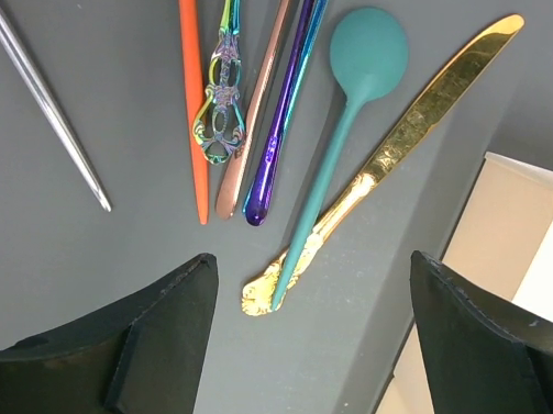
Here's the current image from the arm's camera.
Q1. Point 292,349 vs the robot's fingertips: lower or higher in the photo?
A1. In the photo, point 292,349 appears lower than the robot's fingertips.

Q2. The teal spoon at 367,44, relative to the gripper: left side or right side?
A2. The answer is right.

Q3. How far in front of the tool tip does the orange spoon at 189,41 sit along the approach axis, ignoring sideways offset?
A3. Still 10.6 centimeters.

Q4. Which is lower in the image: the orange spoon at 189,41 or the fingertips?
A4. In the image, the fingertips appear lower than the orange spoon at 189,41.

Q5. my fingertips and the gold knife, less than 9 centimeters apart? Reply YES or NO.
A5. NO.

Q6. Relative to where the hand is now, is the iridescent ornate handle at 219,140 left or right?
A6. That's left.

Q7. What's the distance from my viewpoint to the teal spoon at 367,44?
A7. I'd say 21.2 centimeters.

